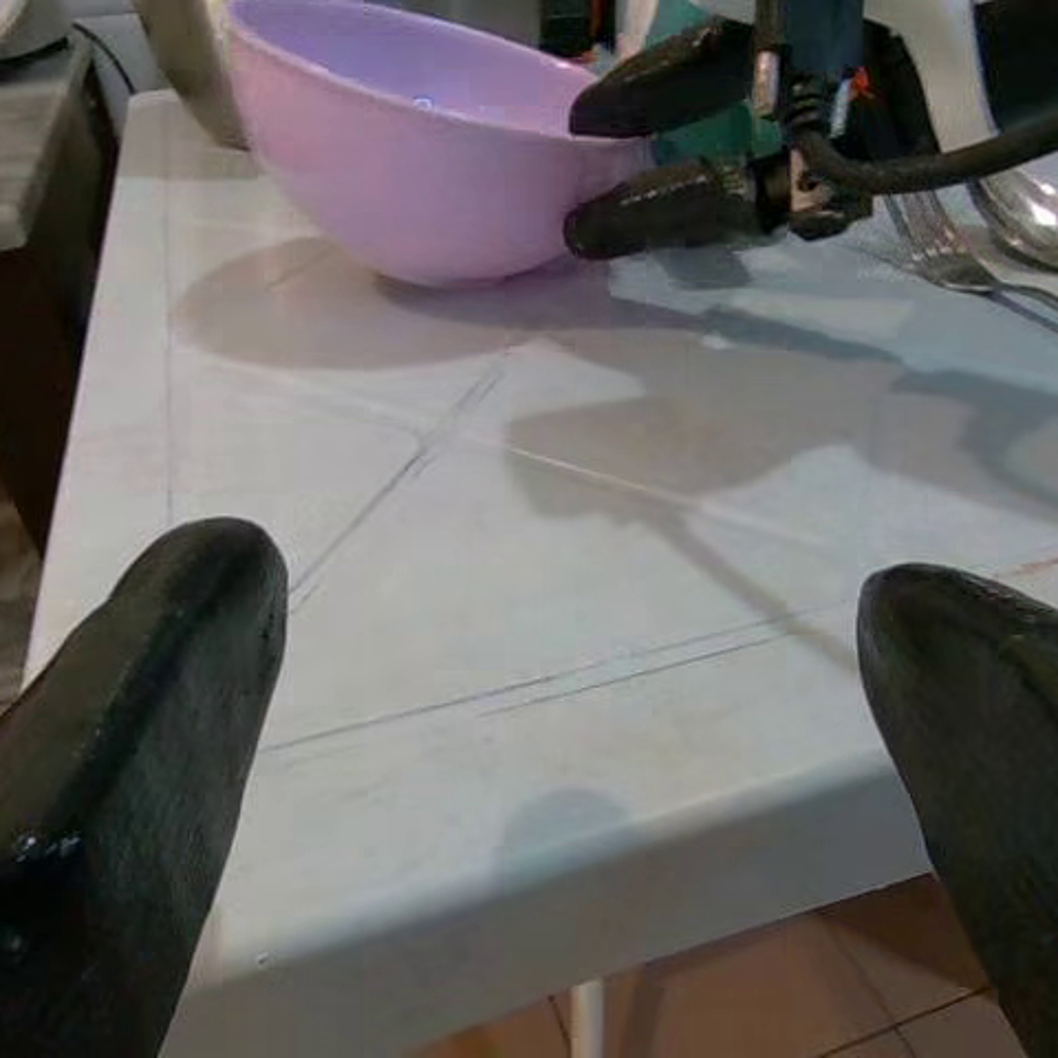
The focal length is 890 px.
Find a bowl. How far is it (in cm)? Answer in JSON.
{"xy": [413, 131], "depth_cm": 23.6}
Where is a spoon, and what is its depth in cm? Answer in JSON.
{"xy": [1030, 219], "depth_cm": 31.2}
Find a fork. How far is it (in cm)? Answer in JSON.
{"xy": [942, 254], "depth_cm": 31.0}
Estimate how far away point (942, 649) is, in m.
0.08
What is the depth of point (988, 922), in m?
0.08
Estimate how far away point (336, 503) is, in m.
0.21
